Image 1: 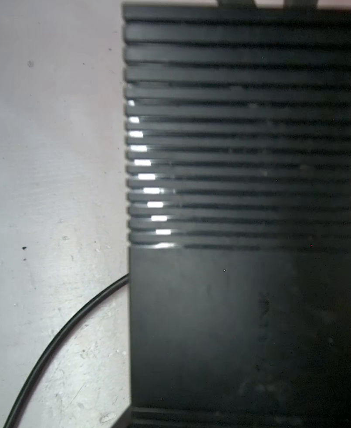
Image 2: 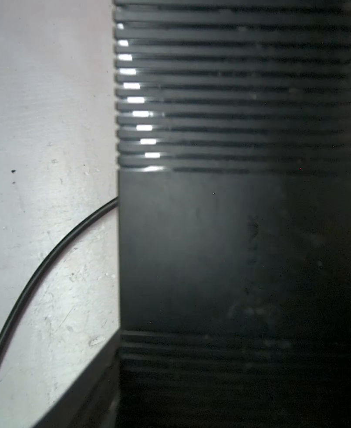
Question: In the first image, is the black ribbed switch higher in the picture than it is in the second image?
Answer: no

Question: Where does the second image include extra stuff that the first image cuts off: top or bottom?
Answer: bottom

